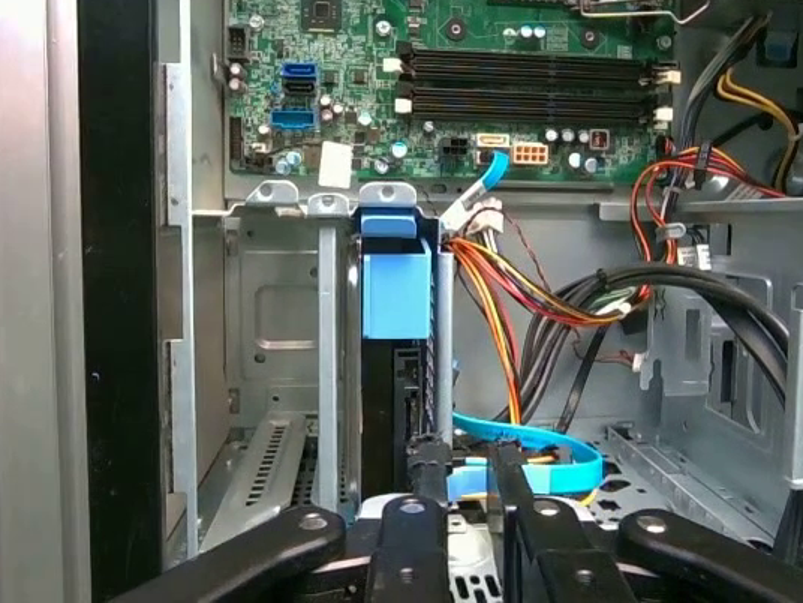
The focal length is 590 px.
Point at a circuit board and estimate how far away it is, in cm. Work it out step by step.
Location: (406, 32)
Edges: (228, 33), (671, 33)
Span in pixels = 671 − 228 = 443 px
Actual span ≈ 24.3 cm
Distance from the camera = focal length × actual span ÷ span in pixels = 590 × 24.3 ÷ 443 = 32.4 cm
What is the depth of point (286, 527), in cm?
10.4
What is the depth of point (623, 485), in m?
0.290
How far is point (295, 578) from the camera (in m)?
0.097
